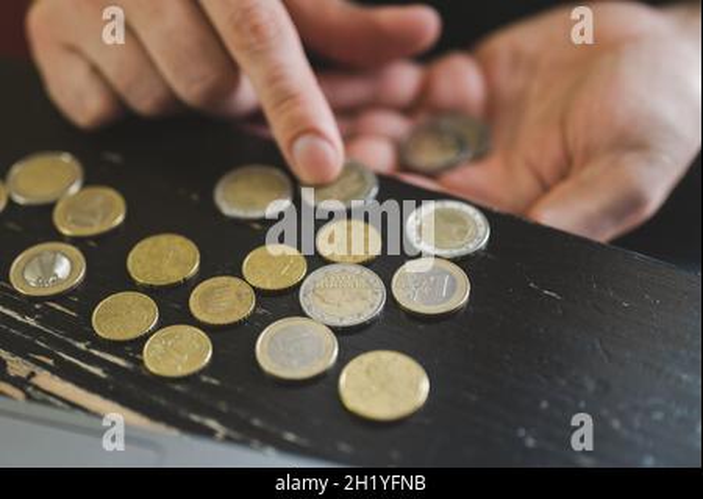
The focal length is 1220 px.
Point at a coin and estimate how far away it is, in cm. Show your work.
Position in the image: (383, 385)
Endpoints: (339, 385), (428, 387)
Span in pixels = sqrt((428 - 339)^2 + (387 - 385)^2) = 89 px
True span: about 2.5 cm
Distance from the camera = focal length * true span / span in pixels = 1220 * 2.5 / 89 = 34.3 cm
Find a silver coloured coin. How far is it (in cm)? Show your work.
Position in the image: (342, 296)
Endpoints: (300, 296), (385, 294)
Span in pixels = sqrt((385 - 300)^2 + (296 - 294)^2) = 85 px
True span: about 2.5 cm
Distance from the camera = focal length * true span / span in pixels = 1220 * 2.5 / 85 = 35.9 cm
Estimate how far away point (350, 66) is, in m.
0.510
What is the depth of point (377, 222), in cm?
38.8
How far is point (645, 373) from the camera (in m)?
0.336
